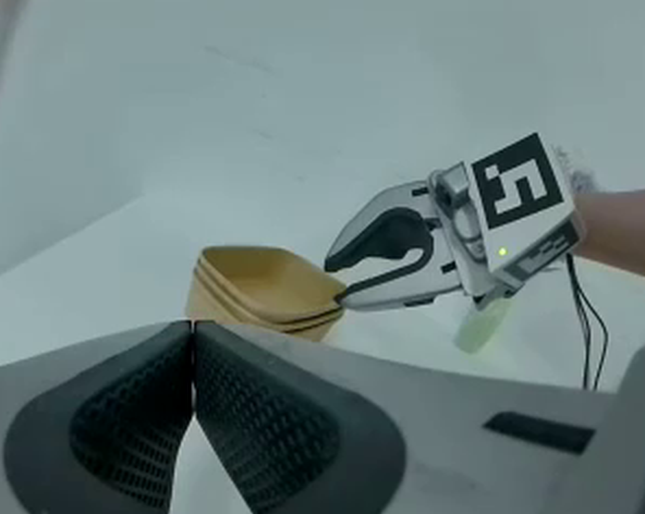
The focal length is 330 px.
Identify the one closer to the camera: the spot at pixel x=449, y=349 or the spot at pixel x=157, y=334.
the spot at pixel x=157, y=334
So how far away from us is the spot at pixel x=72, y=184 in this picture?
around 50.3 centimetres
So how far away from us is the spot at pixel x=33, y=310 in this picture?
around 19.7 centimetres
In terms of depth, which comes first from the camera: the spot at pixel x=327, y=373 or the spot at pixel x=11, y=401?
the spot at pixel x=11, y=401
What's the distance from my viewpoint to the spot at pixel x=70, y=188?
around 50.5 centimetres
